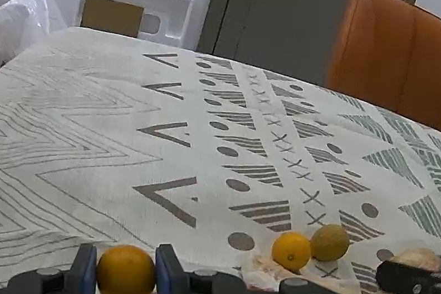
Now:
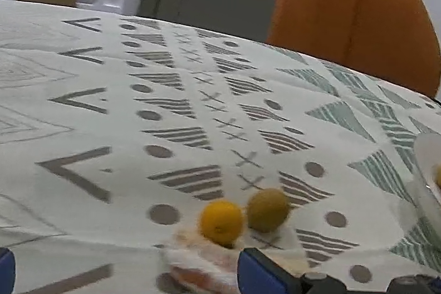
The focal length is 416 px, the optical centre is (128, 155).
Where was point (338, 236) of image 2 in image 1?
hidden
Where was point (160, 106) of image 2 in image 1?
[236, 144]
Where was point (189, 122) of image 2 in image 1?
[262, 160]
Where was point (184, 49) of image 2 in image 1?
[254, 90]
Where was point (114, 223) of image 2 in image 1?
[200, 246]
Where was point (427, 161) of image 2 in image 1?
out of view
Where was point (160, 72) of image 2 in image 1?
[235, 111]
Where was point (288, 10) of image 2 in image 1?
[347, 55]
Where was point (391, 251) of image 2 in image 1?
hidden
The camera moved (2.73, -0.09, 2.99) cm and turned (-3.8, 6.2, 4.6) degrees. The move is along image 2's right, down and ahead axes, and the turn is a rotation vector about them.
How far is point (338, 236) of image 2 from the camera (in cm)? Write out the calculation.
In image 1: hidden, so can't triangulate
Depth ~ 24.2 cm
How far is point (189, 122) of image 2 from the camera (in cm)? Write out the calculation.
In image 1: (262, 160)
Lens distortion: too large to triangulate
Depth ~ 30.8 cm
